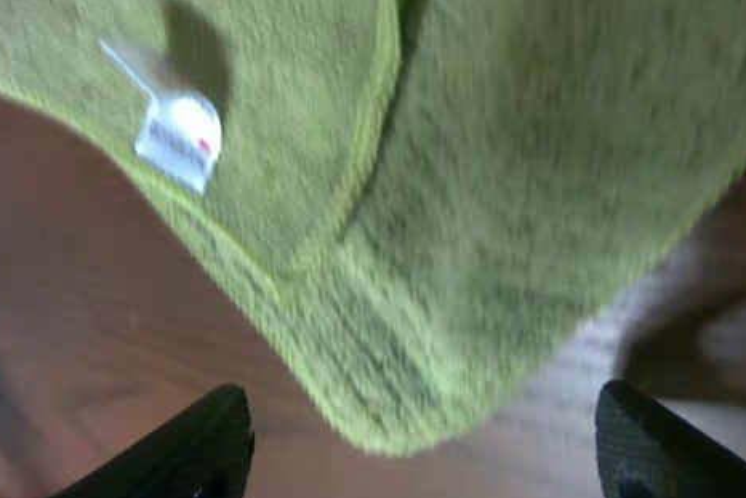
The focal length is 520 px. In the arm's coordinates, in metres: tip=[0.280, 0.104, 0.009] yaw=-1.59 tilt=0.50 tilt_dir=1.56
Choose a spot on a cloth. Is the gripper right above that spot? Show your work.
Cloth: pixel (501, 104)
Spot straight below the gripper: (462, 359)
Offset right in the picture: about 0.004 m
Offset up in the picture: about 0.054 m
Picture right, in the arm's axes = (cos(yaw), sin(yaw)) = (cos(-1.59), sin(-1.59)) = (-0.019, -1.000)
Picture up, in the arm's axes = (-sin(yaw), cos(yaw)) = (1.000, -0.019)
Move = offset right * picture right + offset up * picture up = 0.004 * (-0.019, -1.000) + 0.054 * (1.000, -0.019) = (0.054, -0.005) m
Goal = tip + move = (0.280, 0.104) + (0.054, -0.005) = (0.334, 0.099) m
Length of the move = sqrt(0.054^2 + (-0.005)^2) = 0.054 m
Lined up (within 0.02 m)? 0.054 >= 0.02, so no
